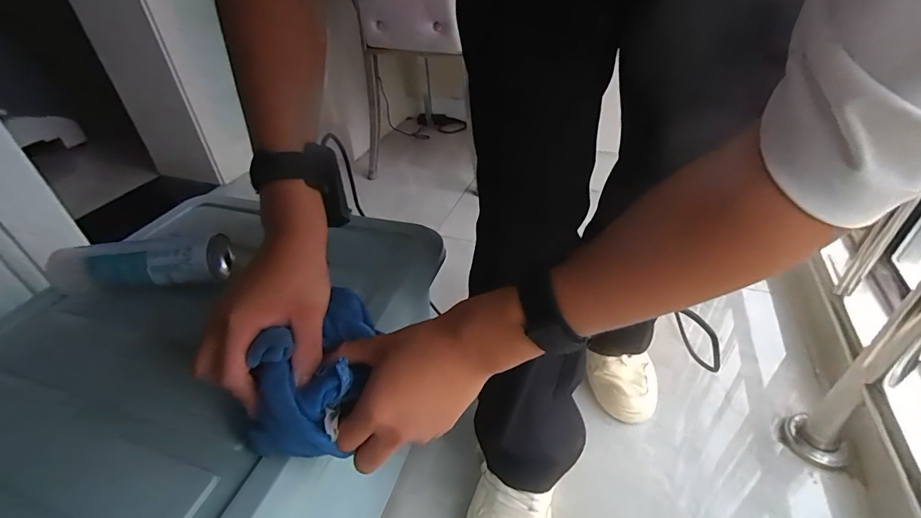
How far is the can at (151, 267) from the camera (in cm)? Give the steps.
Edges: (46, 271), (233, 255)
Physical size: about 19.5 cm
Size in pixels = sqrt((233 - 46)^2 + (271 - 255)^2) = 188 px
Focal length: about 430 px
Depth = focal length * physical size / size in pixels = 430 * 19.5 / 188 = 44.6 cm
